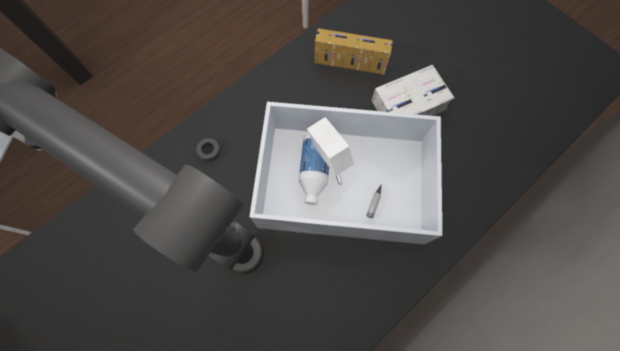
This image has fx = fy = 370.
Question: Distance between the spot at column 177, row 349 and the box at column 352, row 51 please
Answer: Roughly 0.783 m.

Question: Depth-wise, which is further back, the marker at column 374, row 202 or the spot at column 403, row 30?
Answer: The spot at column 403, row 30.

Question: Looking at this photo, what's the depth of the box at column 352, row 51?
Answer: Roughly 0.915 m.

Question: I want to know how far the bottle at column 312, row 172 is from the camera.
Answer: Roughly 0.817 m.

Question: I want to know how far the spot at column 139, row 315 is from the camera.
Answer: Roughly 0.791 m.

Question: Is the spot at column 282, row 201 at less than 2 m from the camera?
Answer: Yes.

